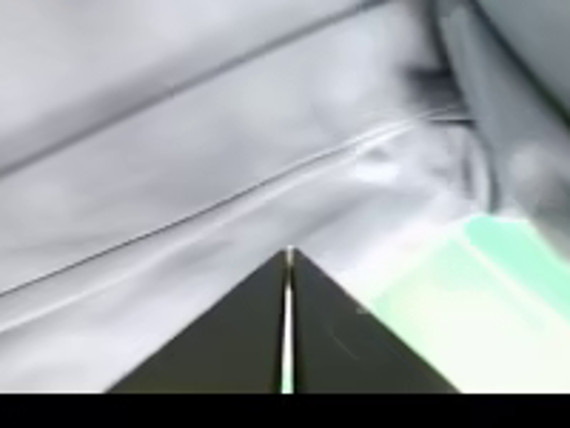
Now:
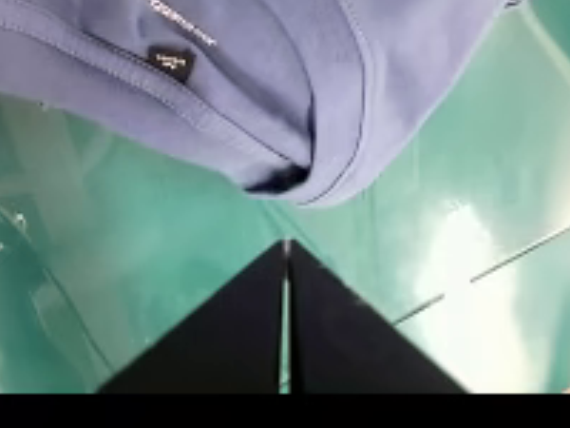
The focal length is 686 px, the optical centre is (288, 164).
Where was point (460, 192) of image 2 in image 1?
out of view
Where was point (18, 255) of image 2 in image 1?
out of view
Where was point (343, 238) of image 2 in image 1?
out of view
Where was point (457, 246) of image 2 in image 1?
out of view
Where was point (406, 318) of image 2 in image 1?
out of view
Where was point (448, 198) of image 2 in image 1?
out of view
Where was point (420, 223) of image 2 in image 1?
out of view
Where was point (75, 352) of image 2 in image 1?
out of view
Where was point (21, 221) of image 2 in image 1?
out of view
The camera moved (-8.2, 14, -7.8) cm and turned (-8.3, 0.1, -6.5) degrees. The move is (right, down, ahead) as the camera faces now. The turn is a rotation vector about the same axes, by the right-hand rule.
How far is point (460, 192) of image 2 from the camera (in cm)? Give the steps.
In image 1: out of view, so can't triangulate
Depth ≈ 44.5 cm
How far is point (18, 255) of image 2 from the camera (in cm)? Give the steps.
In image 1: out of view, so can't triangulate
Depth ≈ 31.1 cm
